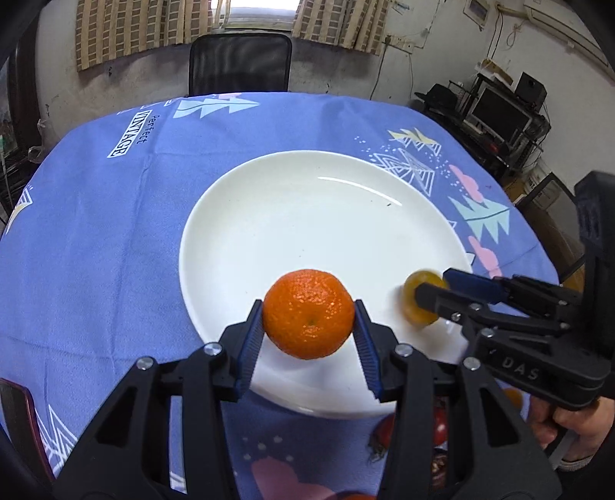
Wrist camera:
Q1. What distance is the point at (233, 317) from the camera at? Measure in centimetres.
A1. 14.8

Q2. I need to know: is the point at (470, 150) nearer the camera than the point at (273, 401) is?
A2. No.

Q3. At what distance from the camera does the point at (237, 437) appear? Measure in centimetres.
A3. 10.7

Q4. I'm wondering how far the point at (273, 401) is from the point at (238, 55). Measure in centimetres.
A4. 104.6

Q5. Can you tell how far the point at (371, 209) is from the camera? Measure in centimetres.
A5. 24.7

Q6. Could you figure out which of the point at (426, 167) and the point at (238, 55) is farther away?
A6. point at (238, 55)

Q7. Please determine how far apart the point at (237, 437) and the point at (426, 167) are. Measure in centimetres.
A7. 42.0

